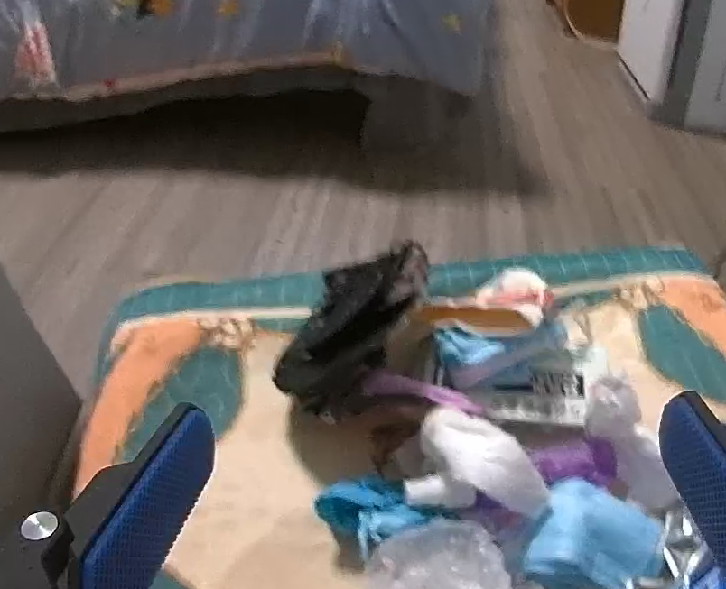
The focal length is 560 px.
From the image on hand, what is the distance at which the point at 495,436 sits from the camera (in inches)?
10.67

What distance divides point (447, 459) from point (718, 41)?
1220mm

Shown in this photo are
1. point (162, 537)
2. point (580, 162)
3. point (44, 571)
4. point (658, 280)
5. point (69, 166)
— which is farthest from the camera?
point (69, 166)

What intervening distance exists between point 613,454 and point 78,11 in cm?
117.7

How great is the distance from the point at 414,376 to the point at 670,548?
0.196 m

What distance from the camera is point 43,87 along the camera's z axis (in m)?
1.015

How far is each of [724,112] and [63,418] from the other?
1.433 meters

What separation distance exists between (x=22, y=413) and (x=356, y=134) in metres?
0.866

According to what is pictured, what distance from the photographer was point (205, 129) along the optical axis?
1.175m

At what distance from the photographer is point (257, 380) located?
392 millimetres

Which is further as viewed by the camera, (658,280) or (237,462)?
(658,280)

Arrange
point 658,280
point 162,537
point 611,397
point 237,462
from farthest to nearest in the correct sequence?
1. point 658,280
2. point 237,462
3. point 611,397
4. point 162,537

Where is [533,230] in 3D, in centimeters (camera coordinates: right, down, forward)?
(27.7, -10.4, 87.6)

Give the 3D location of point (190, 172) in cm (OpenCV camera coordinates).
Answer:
(-34.8, -23.4, 105.2)

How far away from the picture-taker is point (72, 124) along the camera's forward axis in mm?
1237

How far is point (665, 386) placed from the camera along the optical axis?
353 mm

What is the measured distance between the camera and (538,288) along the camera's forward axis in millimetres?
369

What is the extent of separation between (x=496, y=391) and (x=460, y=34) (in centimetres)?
69.5

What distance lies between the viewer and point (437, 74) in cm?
88.3

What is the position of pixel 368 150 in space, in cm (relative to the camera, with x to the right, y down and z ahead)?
(0.9, -28.4, 107.7)

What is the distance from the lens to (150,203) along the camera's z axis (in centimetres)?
98.1

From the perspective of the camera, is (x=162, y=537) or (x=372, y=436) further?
(x=372, y=436)

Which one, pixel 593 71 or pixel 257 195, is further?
pixel 593 71
